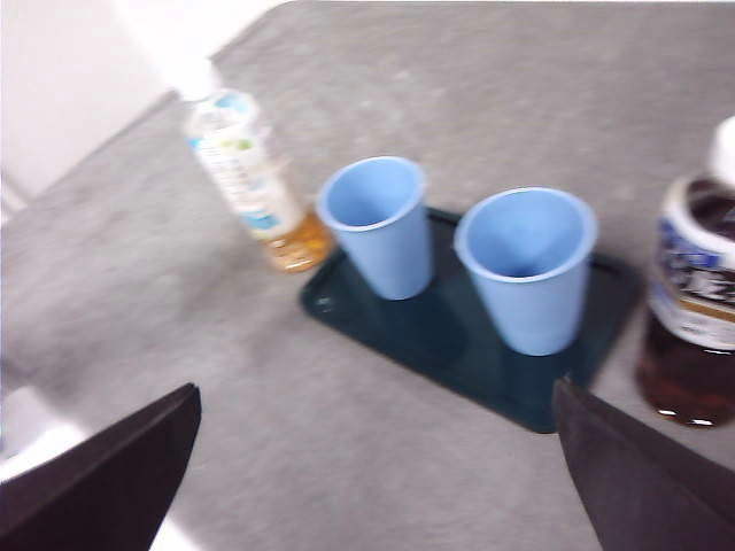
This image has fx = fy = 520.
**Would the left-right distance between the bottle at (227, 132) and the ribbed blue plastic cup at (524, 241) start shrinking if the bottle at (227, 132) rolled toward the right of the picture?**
yes

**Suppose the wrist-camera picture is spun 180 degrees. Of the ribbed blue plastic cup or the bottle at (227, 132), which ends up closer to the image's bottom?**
the bottle

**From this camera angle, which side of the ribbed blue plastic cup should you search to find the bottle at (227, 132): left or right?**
left

